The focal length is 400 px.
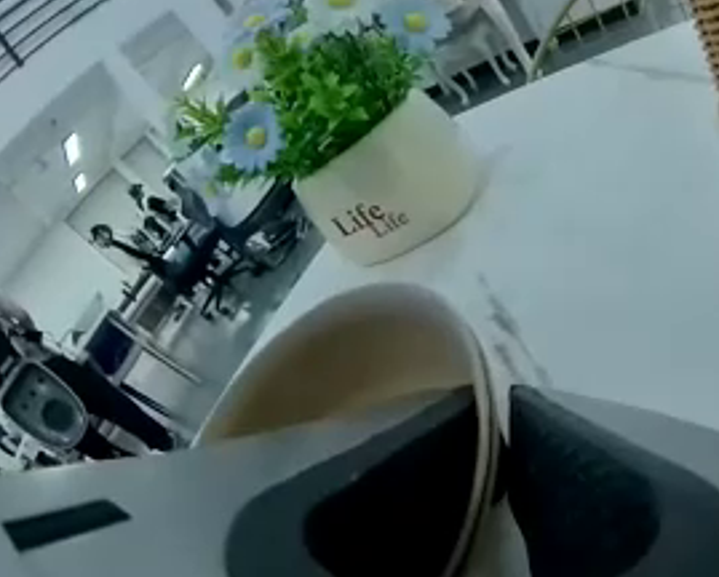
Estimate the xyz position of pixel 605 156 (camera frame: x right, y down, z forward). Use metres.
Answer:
(0.126, -0.067, 0.174)

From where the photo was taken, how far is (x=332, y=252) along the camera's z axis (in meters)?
0.368

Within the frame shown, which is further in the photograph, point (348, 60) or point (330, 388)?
point (348, 60)

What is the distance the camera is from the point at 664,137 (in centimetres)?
14.7

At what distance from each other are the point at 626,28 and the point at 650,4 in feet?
0.926

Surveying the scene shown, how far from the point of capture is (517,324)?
0.517 ft

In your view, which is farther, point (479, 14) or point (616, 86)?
point (479, 14)

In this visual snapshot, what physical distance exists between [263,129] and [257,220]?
329.4cm

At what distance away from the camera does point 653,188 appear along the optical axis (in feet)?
0.452

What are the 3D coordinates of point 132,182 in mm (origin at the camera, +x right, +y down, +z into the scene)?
(-2249, -911, 3871)

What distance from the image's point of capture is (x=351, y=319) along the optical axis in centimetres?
14.9

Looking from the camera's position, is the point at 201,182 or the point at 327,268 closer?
the point at 201,182

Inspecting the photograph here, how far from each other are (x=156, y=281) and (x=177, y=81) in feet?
6.453

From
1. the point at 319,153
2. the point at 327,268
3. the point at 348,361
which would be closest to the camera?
the point at 348,361

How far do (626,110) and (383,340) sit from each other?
0.622ft

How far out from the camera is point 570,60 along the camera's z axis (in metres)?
1.712

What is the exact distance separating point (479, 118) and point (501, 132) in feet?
0.202

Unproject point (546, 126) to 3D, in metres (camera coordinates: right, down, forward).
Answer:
(0.124, -0.109, 0.238)

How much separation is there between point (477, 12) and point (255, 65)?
2245mm

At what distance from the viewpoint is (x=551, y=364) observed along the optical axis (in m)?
0.133

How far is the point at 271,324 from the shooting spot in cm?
36.4

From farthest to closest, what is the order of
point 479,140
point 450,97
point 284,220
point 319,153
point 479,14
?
point 284,220 > point 450,97 > point 479,14 > point 479,140 > point 319,153

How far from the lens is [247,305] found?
3009 mm
